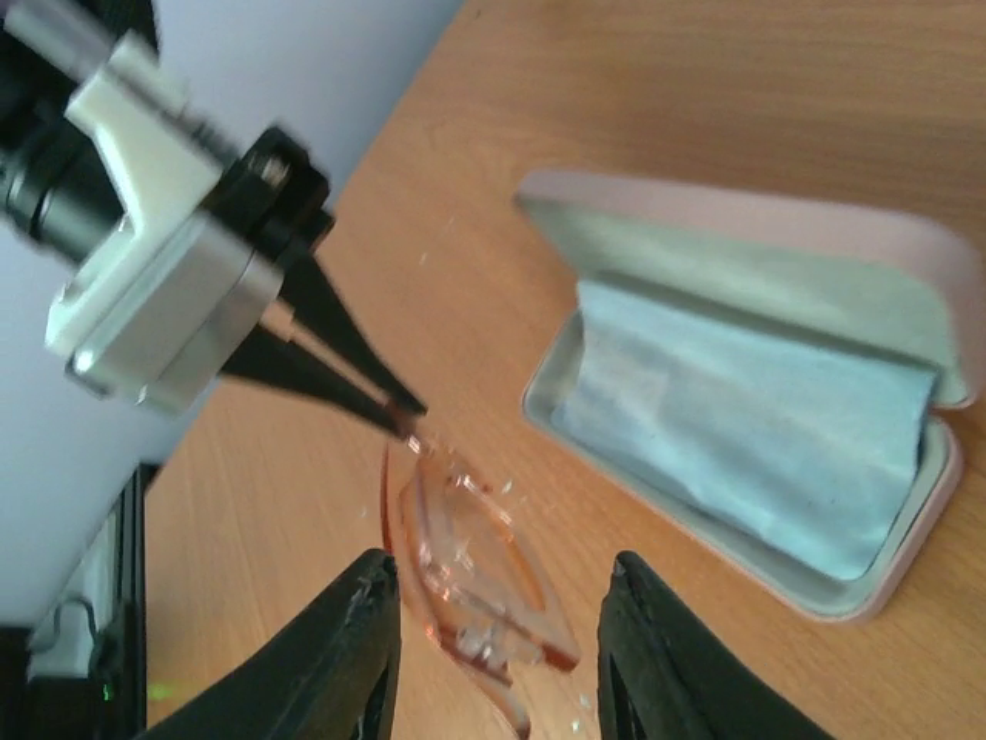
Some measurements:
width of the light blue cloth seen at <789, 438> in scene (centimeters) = 6.8
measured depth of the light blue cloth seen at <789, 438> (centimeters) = 20.3
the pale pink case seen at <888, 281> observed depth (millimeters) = 136
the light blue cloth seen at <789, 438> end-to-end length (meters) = 0.138
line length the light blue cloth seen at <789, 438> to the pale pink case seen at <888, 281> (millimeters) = 80
